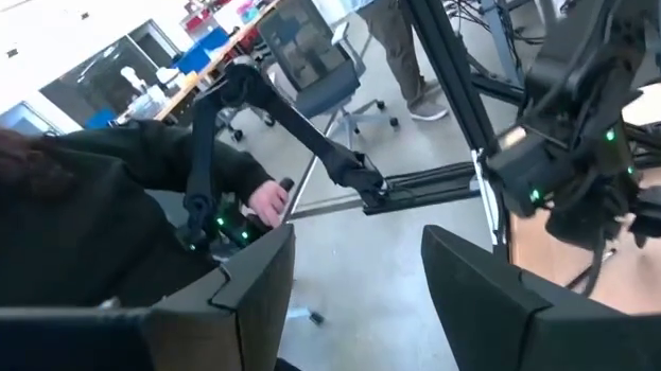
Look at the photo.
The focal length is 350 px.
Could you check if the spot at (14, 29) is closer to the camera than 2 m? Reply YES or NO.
NO
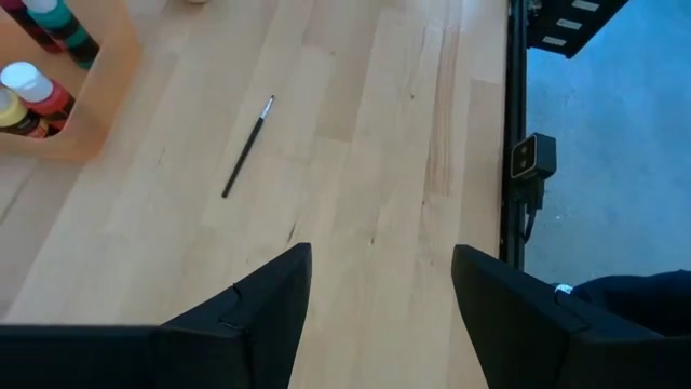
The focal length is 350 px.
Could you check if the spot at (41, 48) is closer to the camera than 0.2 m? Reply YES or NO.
NO
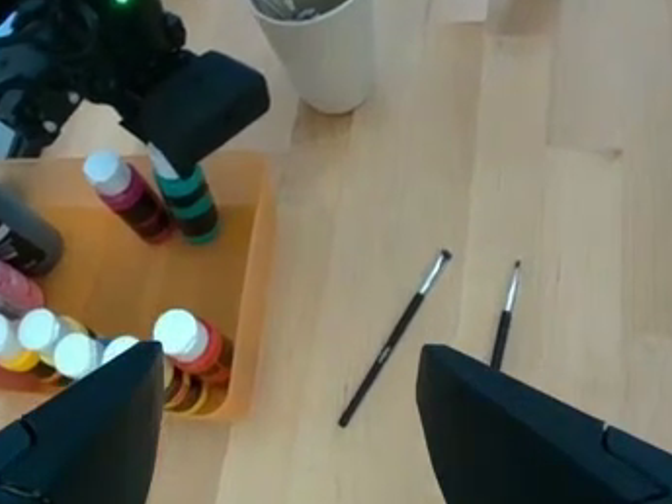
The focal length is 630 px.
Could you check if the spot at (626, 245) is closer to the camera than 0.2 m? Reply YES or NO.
NO
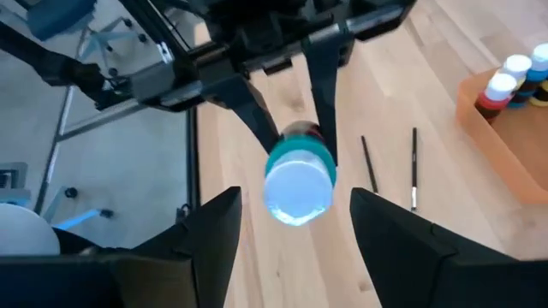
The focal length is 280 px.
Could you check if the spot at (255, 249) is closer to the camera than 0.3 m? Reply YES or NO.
NO
